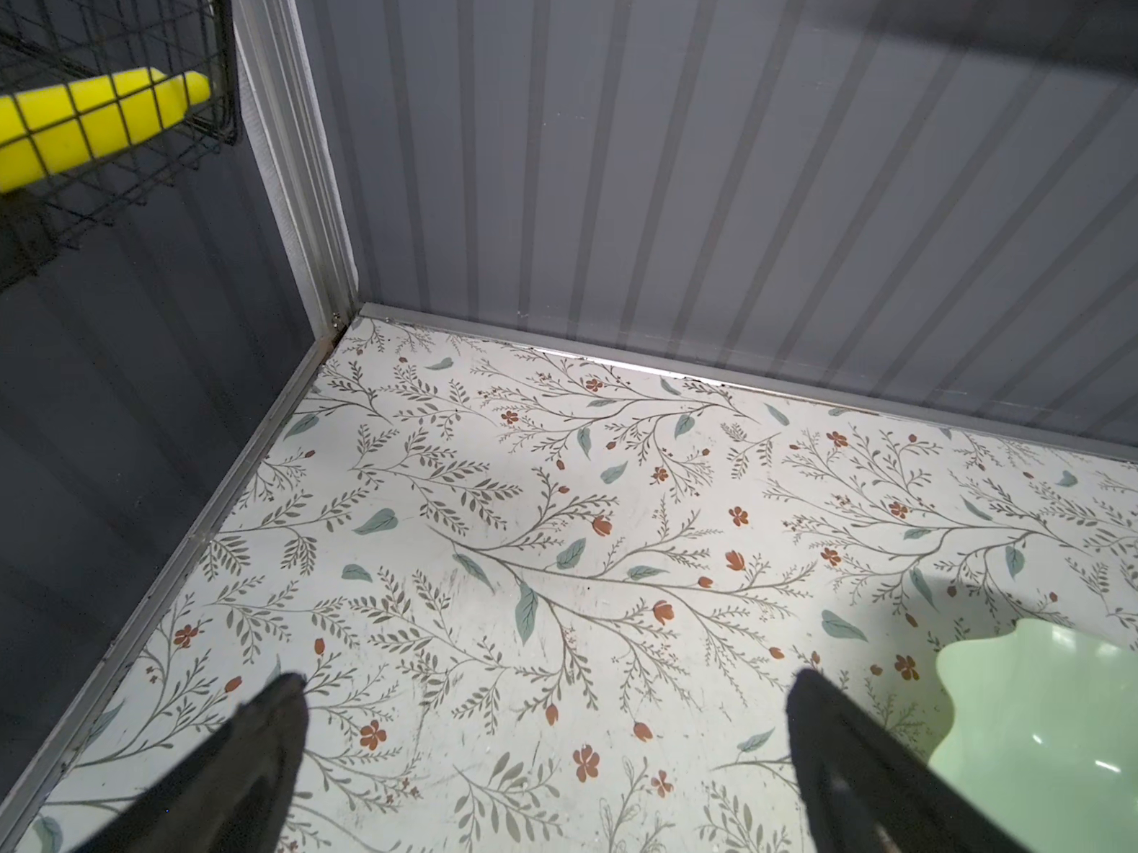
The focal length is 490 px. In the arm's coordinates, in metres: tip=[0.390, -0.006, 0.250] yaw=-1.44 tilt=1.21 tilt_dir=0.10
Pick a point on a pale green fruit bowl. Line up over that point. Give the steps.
Pale green fruit bowl: pixel (1085, 749)
Where the gripper would land: (509, 829)
Gap right in the picture ≈ 0.359 m
Gap up in the picture ≈ 0.032 m
Picture right, in the arm's axes = (cos(yaw), sin(yaw)) = (cos(-1.44), sin(-1.44)) = (0.130, -0.991)
Picture up, in the arm's axes = (-sin(yaw), cos(yaw)) = (0.991, 0.130)
Move = gap right × picture right + gap up × picture up = 0.359 × (0.130, -0.991) + 0.032 × (0.991, 0.130) = (0.078, -0.352) m
Goal = tip + move = (0.390, -0.006) + (0.078, -0.352) = (0.468, -0.358) m
Length of the move = √(0.078² + (-0.352)²) = 0.361 m
Lined up before the move (within 0.02 m)? 0.361 ≥ 0.02, so no
